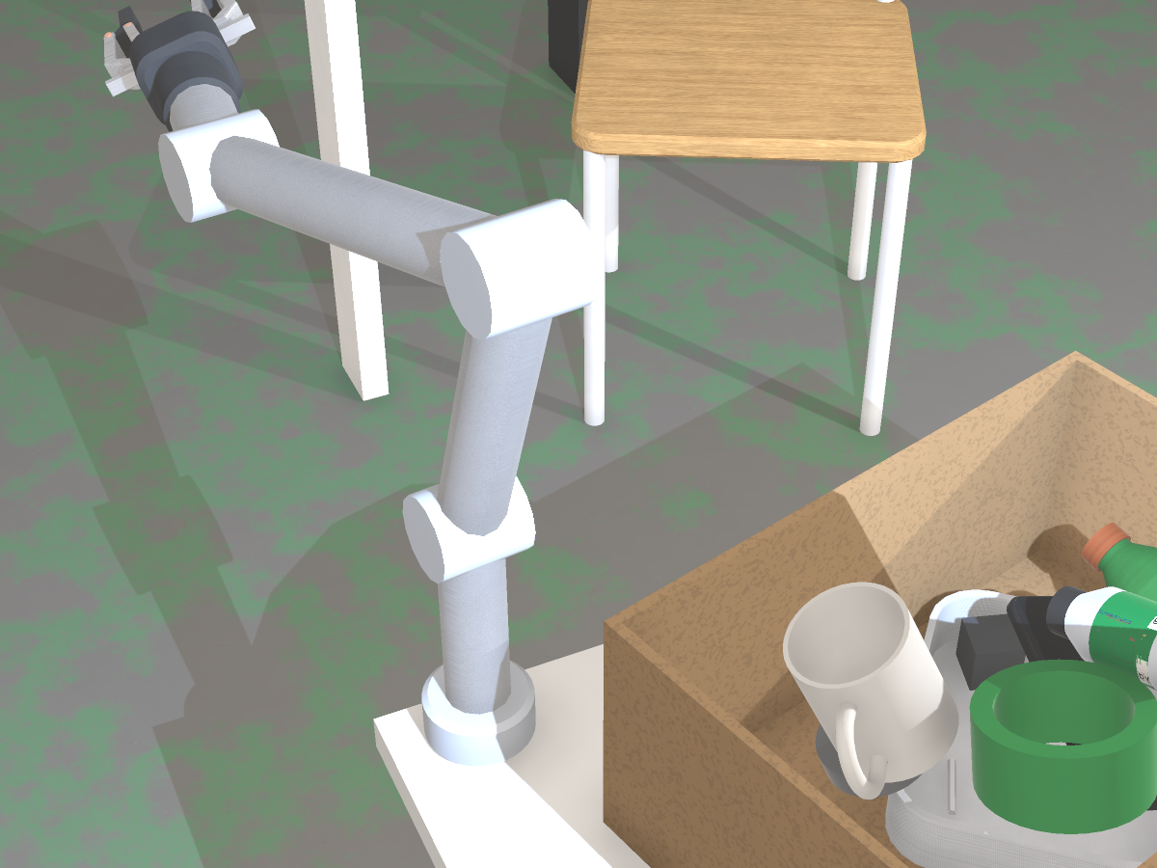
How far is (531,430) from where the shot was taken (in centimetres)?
261.8

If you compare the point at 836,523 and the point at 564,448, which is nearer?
the point at 836,523

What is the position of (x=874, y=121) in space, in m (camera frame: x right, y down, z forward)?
(0.367, -0.389, 2.358)

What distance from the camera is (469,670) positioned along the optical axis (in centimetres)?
115.5

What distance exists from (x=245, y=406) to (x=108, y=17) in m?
1.276

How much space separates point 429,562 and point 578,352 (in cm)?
167.3

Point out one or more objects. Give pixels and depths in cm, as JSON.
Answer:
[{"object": "mug", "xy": [877, 706], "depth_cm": 104.9}, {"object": "block", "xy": [987, 647], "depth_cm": 121.5}]

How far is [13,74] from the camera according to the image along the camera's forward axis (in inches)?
135.04

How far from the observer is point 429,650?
2.288 m

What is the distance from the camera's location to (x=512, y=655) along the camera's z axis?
7.484ft

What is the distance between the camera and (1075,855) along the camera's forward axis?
3.535 ft

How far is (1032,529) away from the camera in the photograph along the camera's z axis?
131.8 cm

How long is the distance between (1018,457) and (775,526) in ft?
0.747

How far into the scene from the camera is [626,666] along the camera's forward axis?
1050 mm

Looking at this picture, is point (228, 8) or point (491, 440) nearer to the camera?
point (491, 440)

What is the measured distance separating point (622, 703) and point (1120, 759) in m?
0.271

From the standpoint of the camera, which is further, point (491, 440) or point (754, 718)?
point (754, 718)

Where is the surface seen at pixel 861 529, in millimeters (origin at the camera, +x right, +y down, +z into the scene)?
(174, 59, 1167)
